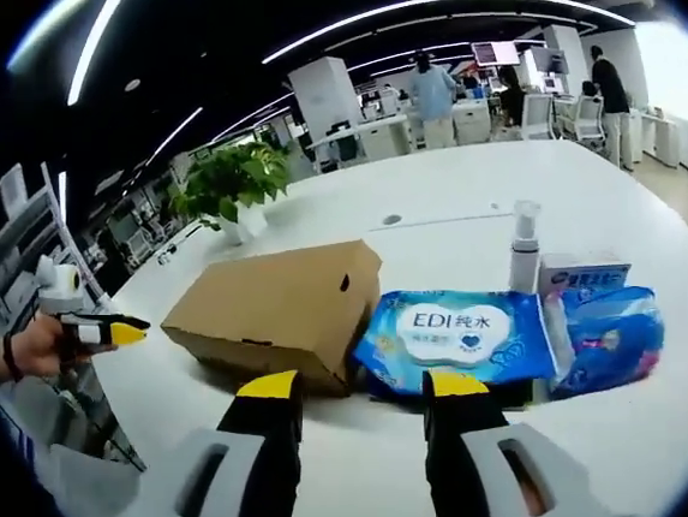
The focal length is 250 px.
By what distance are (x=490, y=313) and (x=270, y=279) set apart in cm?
23.8

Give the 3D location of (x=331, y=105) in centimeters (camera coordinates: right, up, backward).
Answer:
(-28.1, 300.6, -433.7)

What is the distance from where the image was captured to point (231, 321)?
9.76 inches

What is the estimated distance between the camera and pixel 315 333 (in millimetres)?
194

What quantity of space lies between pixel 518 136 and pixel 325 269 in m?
2.347

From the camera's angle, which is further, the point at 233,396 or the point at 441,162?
the point at 441,162

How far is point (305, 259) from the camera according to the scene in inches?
11.46

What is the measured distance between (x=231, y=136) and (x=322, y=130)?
97.27 inches

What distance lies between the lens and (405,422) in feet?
0.618

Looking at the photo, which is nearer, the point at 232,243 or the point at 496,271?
the point at 496,271

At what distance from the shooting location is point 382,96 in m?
4.457

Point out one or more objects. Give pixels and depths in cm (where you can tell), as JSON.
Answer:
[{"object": "small carton", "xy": [582, 277]}, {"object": "blue soft pack", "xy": [606, 339]}, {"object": "pump bottle", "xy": [525, 245], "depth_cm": 19.0}]

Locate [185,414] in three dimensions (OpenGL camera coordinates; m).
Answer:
(-0.235, -0.221, -0.262)

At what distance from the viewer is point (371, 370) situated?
20.6 cm

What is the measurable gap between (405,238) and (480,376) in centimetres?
30.7

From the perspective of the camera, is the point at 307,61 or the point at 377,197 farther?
the point at 307,61

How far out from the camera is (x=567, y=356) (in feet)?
0.435

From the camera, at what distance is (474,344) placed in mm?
189
